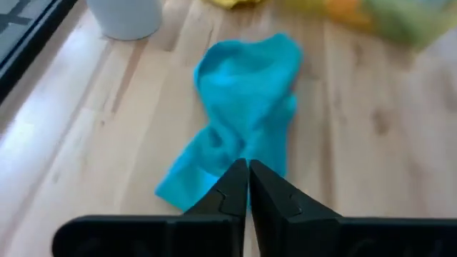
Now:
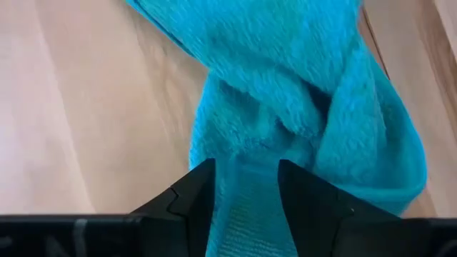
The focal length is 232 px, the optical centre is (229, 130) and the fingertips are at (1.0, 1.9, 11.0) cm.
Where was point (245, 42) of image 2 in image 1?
[224, 114]
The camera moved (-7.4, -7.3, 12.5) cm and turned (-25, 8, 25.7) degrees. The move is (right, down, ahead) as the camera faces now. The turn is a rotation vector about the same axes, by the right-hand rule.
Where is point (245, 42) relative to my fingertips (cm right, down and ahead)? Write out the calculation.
Match in image 1: (224, 114)
Lens distortion: small
Corrected for the turn = (224, 114) rotated by (25, -8, -25.7) degrees = (157, 17)
Shift in x = 157 - 245 = -88 px
Pixels from centre = 157 - 229 = -72 px
Depth = (focal length × move right - pixels from centre × move ahead) / shift = (232 × (-7.4) - (-72) × 12.5) / (-88) = (-1716.8 - (-900)) / (-88) = -816.8 / (-88) = 9.3 cm
Right of the camera = (x - centre x) × depth / focal length = (245 - 229) × 9.3 / 232 = 0.6 cm
Down from the camera = (y - centre y) × depth / focal length = (42 - 130) × 9.3 / 232 = -3.5 cm
Offset = (right, down, depth) - fingertips = (0.6, -3.5, 9.3) - (1.0, 1.9, 11.0) = (-0.4, -5.4, -1.7) cm
Between the fingers? no
